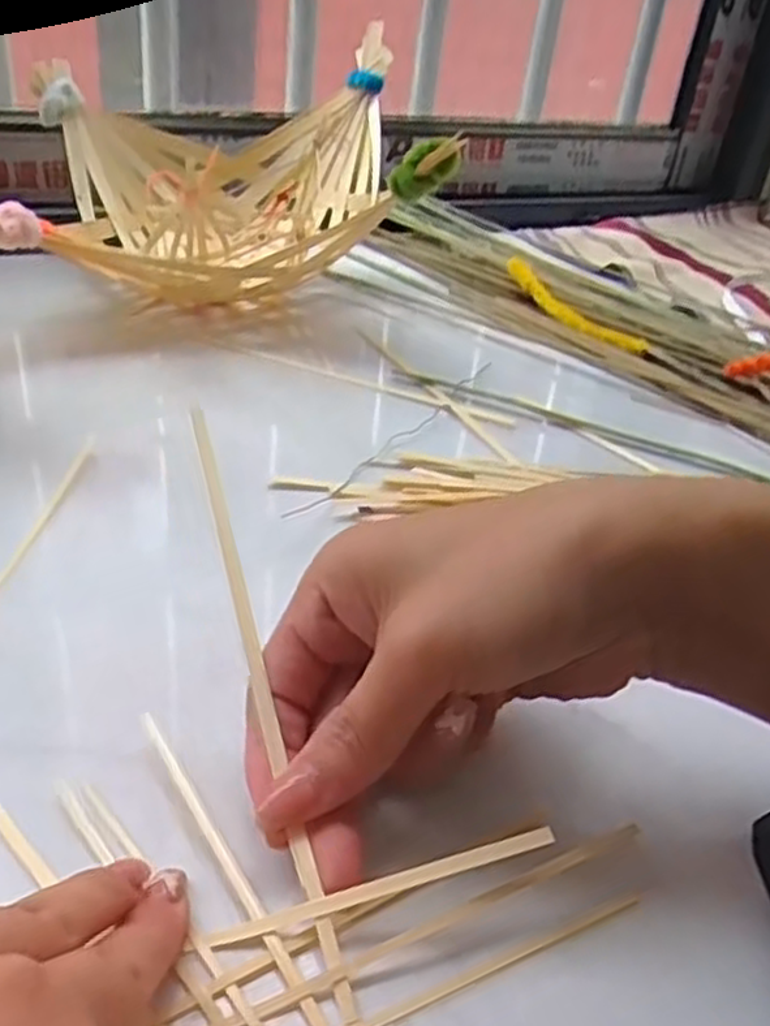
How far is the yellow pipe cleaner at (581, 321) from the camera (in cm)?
52.6
